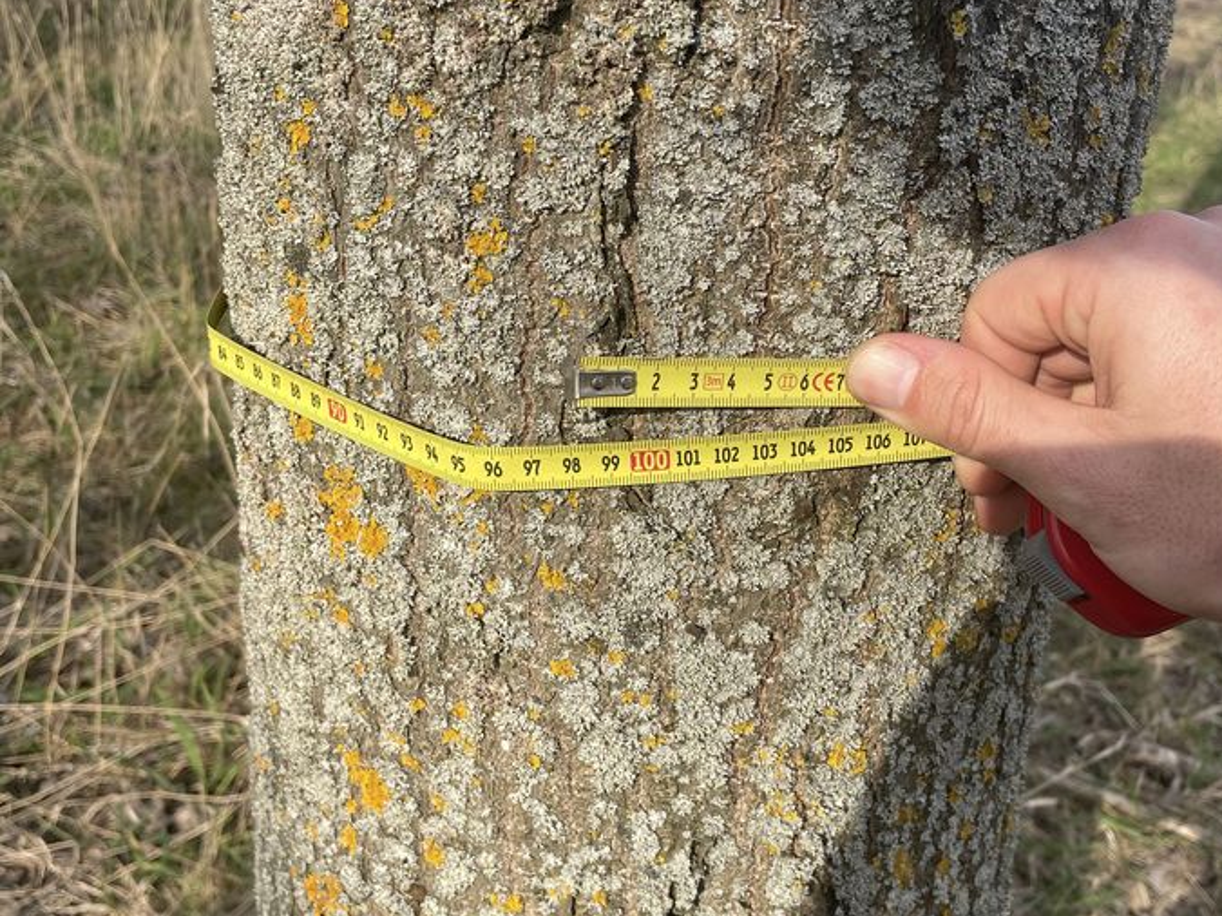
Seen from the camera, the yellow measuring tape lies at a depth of 0.422 m.
